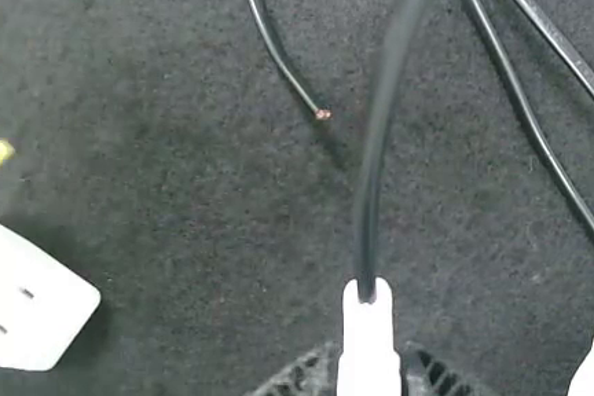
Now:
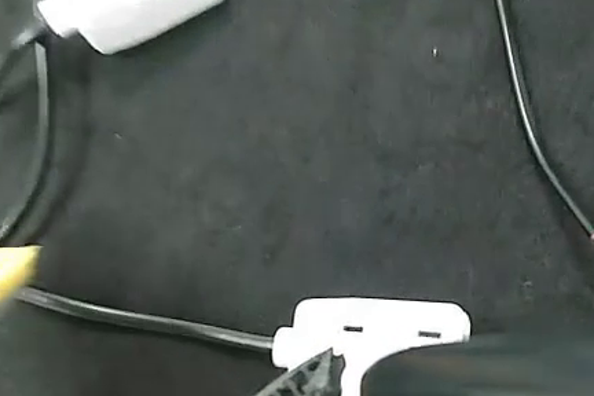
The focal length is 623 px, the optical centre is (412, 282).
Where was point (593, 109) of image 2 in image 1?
[323, 3]
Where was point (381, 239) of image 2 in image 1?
[136, 150]
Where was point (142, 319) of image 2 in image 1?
out of view
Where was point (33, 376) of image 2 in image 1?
out of view
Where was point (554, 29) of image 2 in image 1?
out of view
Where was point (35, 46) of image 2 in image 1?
out of view
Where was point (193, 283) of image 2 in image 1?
out of view
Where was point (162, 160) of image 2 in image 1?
out of view
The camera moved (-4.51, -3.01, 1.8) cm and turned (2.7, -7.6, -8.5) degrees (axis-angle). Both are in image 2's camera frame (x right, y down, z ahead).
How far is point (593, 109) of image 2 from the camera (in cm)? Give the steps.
Match in image 1: (323, 3)
Lens distortion: small
Corrected for the turn = (323, 3) rotated by (-2.7, 7.6, 8.5) degrees = (446, 35)
Parallax in x = 446 - 593 = -147 px
Pixels from centre = 446 - 412 = 34 px
Depth = (focal length * move right - pixels from centre * move ahead) / parallax = (623 * (-4.51) - 34 * 1.8) / (-147) = (-2809.73 - 61.2) / (-147) = -2870.93 / (-147) = 19.5 cm
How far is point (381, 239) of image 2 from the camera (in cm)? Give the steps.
Match in image 1: (136, 150)
Lens distortion: small
Corrected for the turn = (136, 150) rotated by (-2.7, 7.6, 8.5) degrees = (251, 154)
Parallax in x = 251 - 381 = -130 px
Pixels from centre = 251 - 412 = -161 px
Depth = (focal length * move right - pixels from centre * move ahead) / parallax = (623 * (-4.51) - (-161) * 1.8) / (-130) = (-2809.73 - (-289.8)) / (-130) = -2519.93 / (-130) = 19.4 cm
